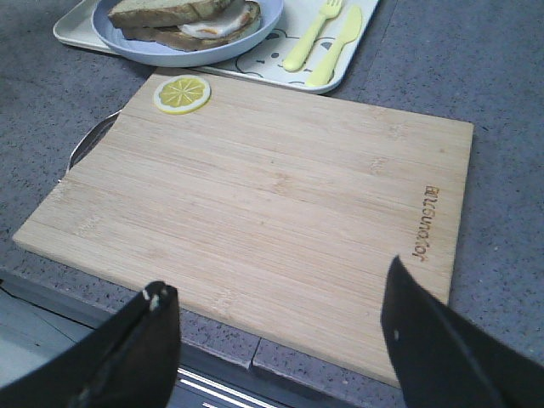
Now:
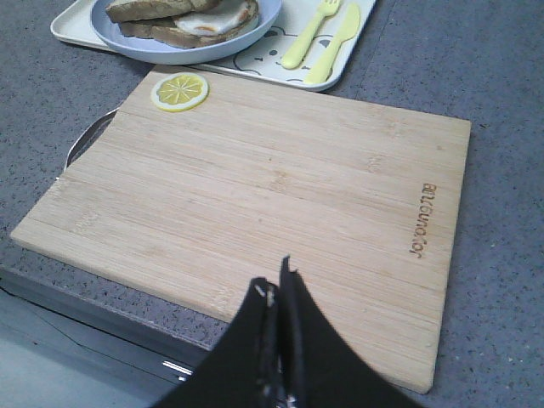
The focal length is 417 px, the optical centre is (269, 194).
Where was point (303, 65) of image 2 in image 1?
[305, 68]
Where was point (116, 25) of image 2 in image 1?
[119, 29]
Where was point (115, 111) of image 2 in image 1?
[117, 114]
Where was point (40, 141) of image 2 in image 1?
[42, 143]
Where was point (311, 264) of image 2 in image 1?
[313, 267]
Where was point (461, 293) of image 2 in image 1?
[464, 296]
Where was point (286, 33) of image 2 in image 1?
[288, 35]
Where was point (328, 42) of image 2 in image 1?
[330, 44]
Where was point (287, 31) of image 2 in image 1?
[289, 34]
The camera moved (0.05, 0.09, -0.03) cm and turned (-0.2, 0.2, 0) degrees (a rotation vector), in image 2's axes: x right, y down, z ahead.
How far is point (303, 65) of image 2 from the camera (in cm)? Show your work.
Match in image 1: (305, 68)
Lens distortion: small
Without the rotation = (305, 68) rotated by (0.2, -0.2, 0) degrees = (304, 66)
Parallax in x = 304 − 303 = 1 px, too small to triangulate
Estimated depth ≈ 46.4 cm
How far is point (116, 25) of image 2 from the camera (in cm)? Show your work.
Match in image 1: (119, 29)
Lens distortion: small
Without the rotation = (119, 29) rotated by (0.2, -0.2, 0) degrees = (117, 27)
Parallax in y = 27 − 25 = 2 px, too small to triangulate
Estimated depth ≈ 50.1 cm
